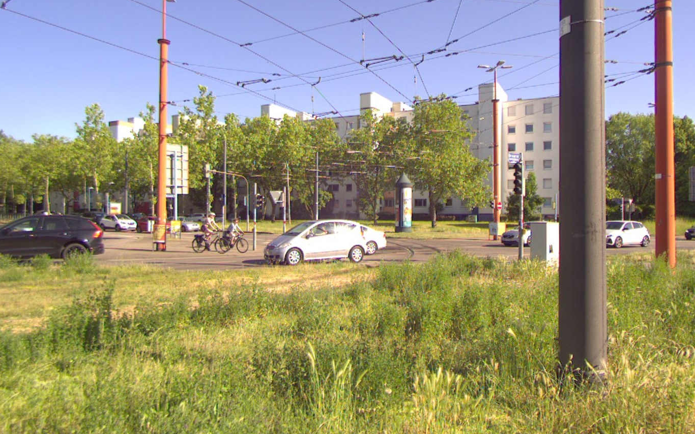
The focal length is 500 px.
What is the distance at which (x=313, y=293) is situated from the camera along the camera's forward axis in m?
7.48

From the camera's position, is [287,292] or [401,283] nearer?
[287,292]

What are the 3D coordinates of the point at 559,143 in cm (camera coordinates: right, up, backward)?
(153, 51, -361)

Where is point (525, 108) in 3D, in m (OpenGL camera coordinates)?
(27.77, 16.23, -77.88)

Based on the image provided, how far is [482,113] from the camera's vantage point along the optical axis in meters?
76.6

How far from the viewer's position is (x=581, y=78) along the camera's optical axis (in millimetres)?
3506

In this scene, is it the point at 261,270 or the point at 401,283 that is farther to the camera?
the point at 261,270

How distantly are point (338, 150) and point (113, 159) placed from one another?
125 feet

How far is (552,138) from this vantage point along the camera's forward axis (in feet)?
11.9

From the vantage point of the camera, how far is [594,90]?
361 centimetres

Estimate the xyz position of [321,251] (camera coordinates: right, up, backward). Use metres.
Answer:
(-0.92, -1.22, -18.24)

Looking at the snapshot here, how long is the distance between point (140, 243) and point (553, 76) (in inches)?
1059

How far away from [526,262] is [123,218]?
4367cm

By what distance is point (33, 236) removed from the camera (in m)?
16.3

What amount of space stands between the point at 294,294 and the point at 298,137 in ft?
178

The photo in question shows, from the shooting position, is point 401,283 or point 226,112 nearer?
point 401,283

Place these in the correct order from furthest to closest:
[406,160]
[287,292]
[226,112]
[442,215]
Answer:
1. [442,215]
2. [226,112]
3. [406,160]
4. [287,292]

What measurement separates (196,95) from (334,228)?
36407 millimetres

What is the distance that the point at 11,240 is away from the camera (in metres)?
16.0

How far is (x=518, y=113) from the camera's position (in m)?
78.3

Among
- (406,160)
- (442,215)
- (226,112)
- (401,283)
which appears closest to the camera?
(401,283)

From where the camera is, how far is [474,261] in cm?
1502

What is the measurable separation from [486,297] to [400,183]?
39.7 metres
